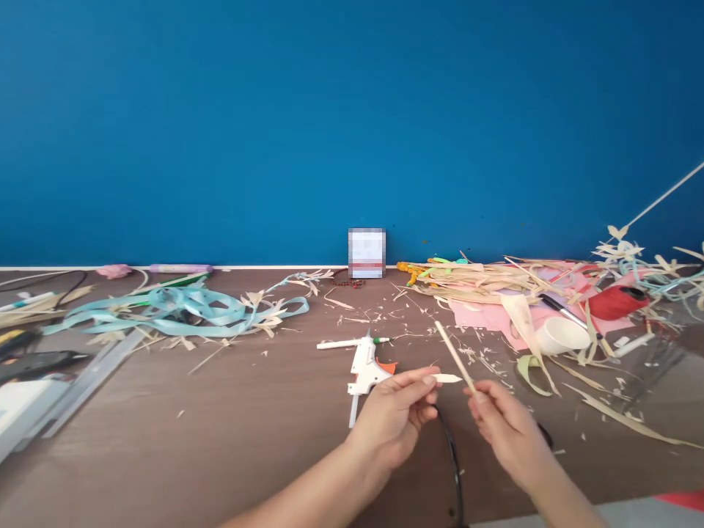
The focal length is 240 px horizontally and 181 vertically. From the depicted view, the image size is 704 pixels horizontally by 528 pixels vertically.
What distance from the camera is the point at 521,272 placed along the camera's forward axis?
1.607 feet

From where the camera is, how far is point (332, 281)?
0.543 m

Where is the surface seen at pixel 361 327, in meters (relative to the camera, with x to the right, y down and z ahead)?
(0.019, 0.157, 0.446)

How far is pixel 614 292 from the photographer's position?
14.80 inches

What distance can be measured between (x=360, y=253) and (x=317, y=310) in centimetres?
17.1

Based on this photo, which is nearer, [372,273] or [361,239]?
[361,239]

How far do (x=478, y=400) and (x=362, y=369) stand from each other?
0.550ft

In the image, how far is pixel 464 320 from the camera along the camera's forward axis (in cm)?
43.5

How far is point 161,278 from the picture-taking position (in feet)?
1.900

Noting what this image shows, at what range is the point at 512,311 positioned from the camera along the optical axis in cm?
42.1

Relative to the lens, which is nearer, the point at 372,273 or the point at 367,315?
the point at 367,315

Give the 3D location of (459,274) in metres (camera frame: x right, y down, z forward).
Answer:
(0.243, 0.032, 0.506)

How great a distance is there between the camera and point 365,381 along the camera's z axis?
34.8 cm

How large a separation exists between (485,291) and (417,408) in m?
0.318

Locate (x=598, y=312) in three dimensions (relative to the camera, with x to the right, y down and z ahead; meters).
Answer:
(0.510, 0.137, 0.410)

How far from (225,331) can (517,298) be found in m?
0.542

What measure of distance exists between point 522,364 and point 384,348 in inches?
9.07

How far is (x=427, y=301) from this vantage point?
18.95 inches

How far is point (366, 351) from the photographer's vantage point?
37.9cm

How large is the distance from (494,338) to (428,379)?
21.9cm
